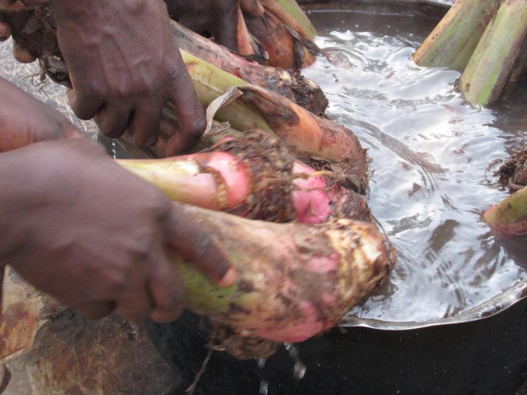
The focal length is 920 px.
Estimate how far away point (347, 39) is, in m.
1.47
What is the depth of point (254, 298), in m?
0.84
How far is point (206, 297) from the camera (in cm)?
81.8
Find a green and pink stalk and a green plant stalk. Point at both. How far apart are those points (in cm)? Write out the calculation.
Green and pink stalk: at (251, 181), depth ≈ 91.0 cm
Green plant stalk: at (287, 274), depth ≈ 86.3 cm
Offset across the image ≈ 9.2 cm
Depth offset = 91.0 − 86.3 = 4.7 cm
Total distance = √(offset across the image² + depth offset²) = √(9.2² + 4.7²) = 10.3 cm
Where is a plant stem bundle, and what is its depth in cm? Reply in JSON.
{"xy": [512, 17], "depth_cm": 127.1}
